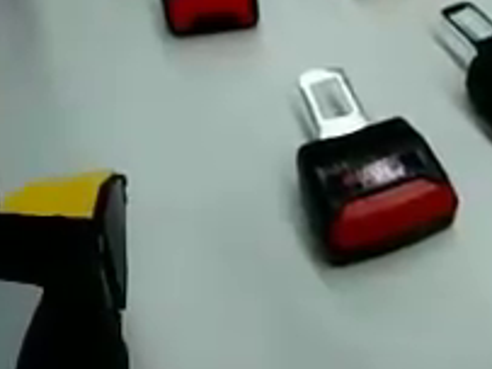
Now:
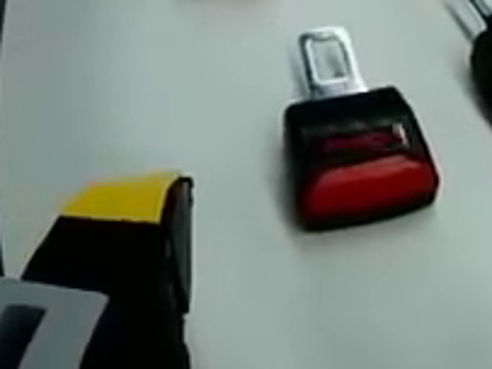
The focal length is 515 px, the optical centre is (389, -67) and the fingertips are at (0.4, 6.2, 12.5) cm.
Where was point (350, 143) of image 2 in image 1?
[367, 175]
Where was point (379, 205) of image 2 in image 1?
[403, 230]
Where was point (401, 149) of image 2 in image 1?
[418, 174]
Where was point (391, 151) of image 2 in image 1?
[409, 178]
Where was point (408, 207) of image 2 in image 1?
[431, 230]
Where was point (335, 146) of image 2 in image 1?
[352, 180]
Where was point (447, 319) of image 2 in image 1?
[485, 332]
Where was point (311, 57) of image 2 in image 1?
[311, 98]
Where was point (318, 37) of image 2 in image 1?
[316, 79]
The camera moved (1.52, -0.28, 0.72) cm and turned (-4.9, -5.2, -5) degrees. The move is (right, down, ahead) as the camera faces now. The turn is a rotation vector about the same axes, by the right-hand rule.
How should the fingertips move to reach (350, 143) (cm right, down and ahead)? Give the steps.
In image 1: (367, 175)
Lens distortion: large, but it mostly cancels out here
Corrected for the turn = (367, 175) rotated by (4.9, 5.2, 5) degrees = (395, 122)
Shift in x = 395 - 350 = 45 px
Pixels from centre = 395 - 389 = 6 px
Depth = (focal length * move right - pixels from centre * move ahead) / shift = (515 * 1.52 - 6 * 0.72) / 45 = (782.8 - 4.32) / 45 = 778.48 / 45 = 17.3 cm
Right of the camera ≈ -1.4 cm
Down from the camera ≈ 7.5 cm
From the fingertips = (right, down, depth) - fingertips = (-1.4, 7.5, 17.3) - (0.4, 6.2, 12.5) = (-1.8, 1.3, 4.8) cm
Would closing now pinch that exact spot? no
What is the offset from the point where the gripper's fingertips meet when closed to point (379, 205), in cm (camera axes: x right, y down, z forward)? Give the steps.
In image 1: (403, 230)
Lens distortion: large, but it mostly cancels out here
Corrected for the turn = (403, 230) rotated by (4.9, 5.2, 5) degrees = (425, 177)
Shift in x = 425 - 379 = 46 px
Pixels from centre = 425 - 389 = 36 px
Depth = (focal length * move right - pixels from centre * move ahead) / shift = (515 * 1.52 - 36 * 0.72) / 46 = (782.8 - 25.92) / 46 = 756.88 / 46 = 16.5 cm
Right of the camera ≈ -0.4 cm
Down from the camera ≈ 9.6 cm
From the fingertips = (right, down, depth) - fingertips = (-0.4, 9.6, 16.5) - (0.4, 6.2, 12.5) = (-0.8, 3.4, 4.0) cm
Would closing now pinch that exact spot? no
